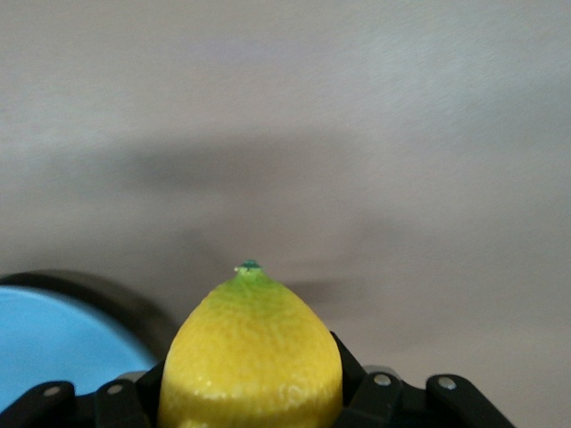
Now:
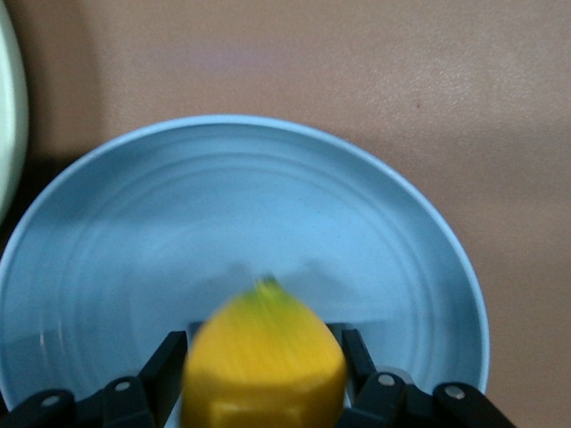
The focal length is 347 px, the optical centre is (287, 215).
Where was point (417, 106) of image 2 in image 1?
[126, 252]
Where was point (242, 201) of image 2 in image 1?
[28, 316]
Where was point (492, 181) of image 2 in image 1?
[183, 292]
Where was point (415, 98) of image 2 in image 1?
[123, 247]
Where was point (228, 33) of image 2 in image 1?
[4, 218]
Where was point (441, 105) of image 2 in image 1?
[140, 250]
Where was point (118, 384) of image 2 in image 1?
on the gripper
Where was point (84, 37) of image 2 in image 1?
out of view
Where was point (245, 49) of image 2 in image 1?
[17, 226]
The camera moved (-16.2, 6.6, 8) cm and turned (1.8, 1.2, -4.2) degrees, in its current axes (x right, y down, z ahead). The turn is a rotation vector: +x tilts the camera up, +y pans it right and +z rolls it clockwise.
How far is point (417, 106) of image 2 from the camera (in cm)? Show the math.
Match in image 1: (126, 252)
Lens distortion: small
Corrected for the turn = (126, 252) rotated by (-1.8, -1.2, 4.2) degrees = (114, 251)
Shift in x = 114 - 417 = -303 px
Pixels from centre = 114 - 287 = -173 px
Depth = (focal length * move right - pixels from centre * move ahead) / shift = (347 * (-16.2) - (-173) * 8) / (-303) = (-5621.4 - (-1384)) / (-303) = -4237.4 / (-303) = 14.0 cm
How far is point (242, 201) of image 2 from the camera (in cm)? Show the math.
Match in image 1: (28, 316)
Lens distortion: small
Corrected for the turn = (28, 316) rotated by (-1.8, -1.2, 4.2) degrees = (7, 310)
Shift in x = 7 - 242 = -235 px
Pixels from centre = 7 - 287 = -280 px
Depth = (focal length * move right - pixels from centre * move ahead) / shift = (347 * (-16.2) - (-280) * 8) / (-235) = (-5621.4 - (-2240)) / (-235) = -3381.4 / (-235) = 14.4 cm
